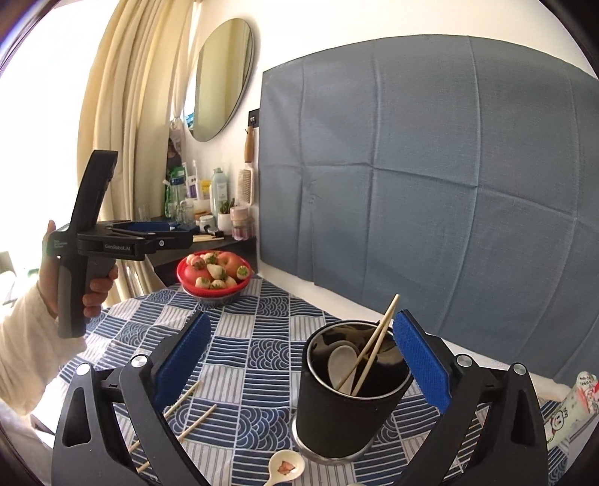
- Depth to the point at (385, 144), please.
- 380 millimeters
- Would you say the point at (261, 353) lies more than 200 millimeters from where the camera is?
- yes
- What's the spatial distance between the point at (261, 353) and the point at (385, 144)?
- 443 millimeters
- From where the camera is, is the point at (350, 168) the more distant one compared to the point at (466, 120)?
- yes
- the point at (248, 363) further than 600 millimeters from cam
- no
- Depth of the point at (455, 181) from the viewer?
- 308 millimeters
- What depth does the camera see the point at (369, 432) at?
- 163 millimeters
